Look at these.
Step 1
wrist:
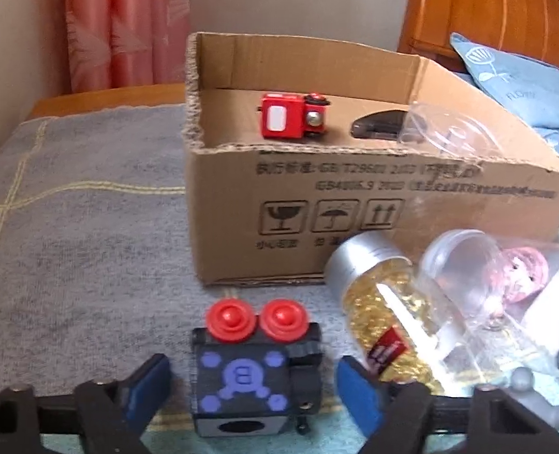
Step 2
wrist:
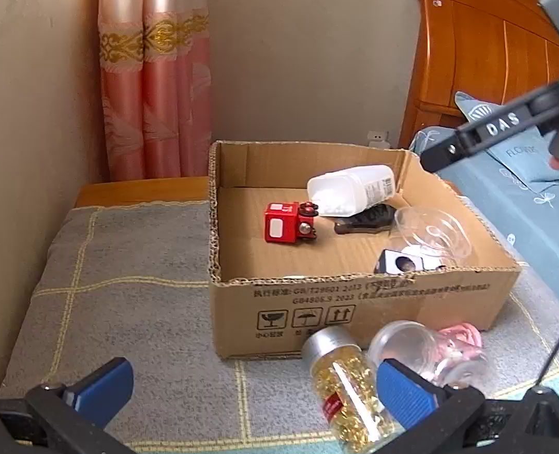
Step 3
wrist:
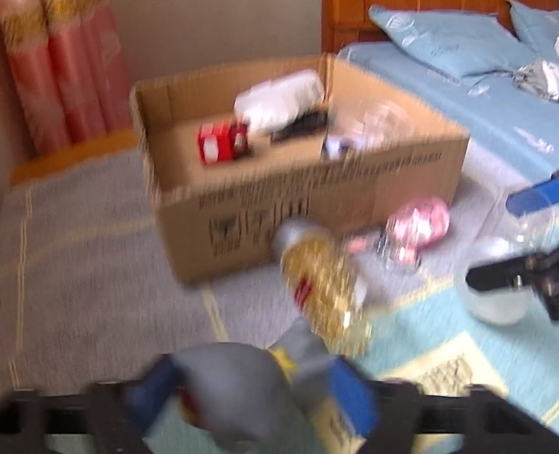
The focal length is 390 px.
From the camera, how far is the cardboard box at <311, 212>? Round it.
The range from the camera to the cardboard box at <311, 212> is 26 centimetres.
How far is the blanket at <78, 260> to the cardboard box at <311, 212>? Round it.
Straight-line distance, the blanket at <78, 260> to the cardboard box at <311, 212>: 19 centimetres.
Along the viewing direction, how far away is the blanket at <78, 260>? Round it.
The depth at the blanket at <78, 260> is 28 centimetres.
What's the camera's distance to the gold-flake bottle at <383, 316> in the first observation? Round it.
The z-distance from the camera to the gold-flake bottle at <383, 316> in the first observation is 15 centimetres.
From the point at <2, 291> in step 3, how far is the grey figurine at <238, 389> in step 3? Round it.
The point at <2, 291> in step 3 and the grey figurine at <238, 389> in step 3 sit about 26 centimetres from each other.
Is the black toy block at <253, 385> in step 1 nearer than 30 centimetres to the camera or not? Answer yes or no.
Yes.
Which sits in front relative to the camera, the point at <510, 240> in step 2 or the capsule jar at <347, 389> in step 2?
Between the point at <510, 240> in step 2 and the capsule jar at <347, 389> in step 2, the one closer to the camera is the capsule jar at <347, 389> in step 2.
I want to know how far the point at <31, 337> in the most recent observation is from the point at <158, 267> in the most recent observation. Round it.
The vector from the point at <31, 337> in the most recent observation to the point at <158, 267> in the most recent observation has a length of 11 centimetres.
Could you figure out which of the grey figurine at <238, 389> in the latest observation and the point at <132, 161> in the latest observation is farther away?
Between the grey figurine at <238, 389> in the latest observation and the point at <132, 161> in the latest observation, the more distant from the lens is the point at <132, 161> in the latest observation.
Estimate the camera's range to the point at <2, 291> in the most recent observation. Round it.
The point at <2, 291> in the most recent observation is at a depth of 26 centimetres.
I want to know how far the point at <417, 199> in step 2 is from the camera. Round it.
Relative to the camera, the point at <417, 199> in step 2 sits at a depth of 46 centimetres.
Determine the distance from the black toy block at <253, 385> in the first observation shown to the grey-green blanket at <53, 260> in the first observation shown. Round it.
A string stretched from the black toy block at <253, 385> in the first observation shown to the grey-green blanket at <53, 260> in the first observation shown would measure 13 centimetres.
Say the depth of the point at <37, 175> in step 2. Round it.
The camera sees the point at <37, 175> in step 2 at a depth of 36 centimetres.
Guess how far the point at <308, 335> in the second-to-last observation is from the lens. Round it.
Seen from the camera, the point at <308, 335> in the second-to-last observation lies at a depth of 27 centimetres.
